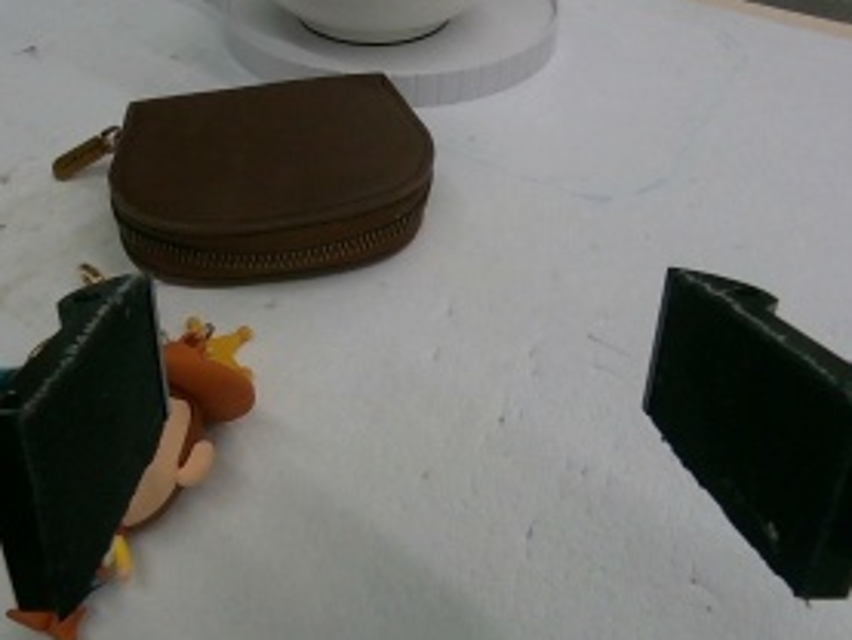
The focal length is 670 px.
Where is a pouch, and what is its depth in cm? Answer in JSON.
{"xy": [269, 176], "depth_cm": 20.8}
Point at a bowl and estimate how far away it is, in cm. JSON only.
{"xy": [361, 10], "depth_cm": 27.4}
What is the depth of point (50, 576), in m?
0.075
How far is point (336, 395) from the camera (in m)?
0.187
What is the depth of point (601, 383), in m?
0.189
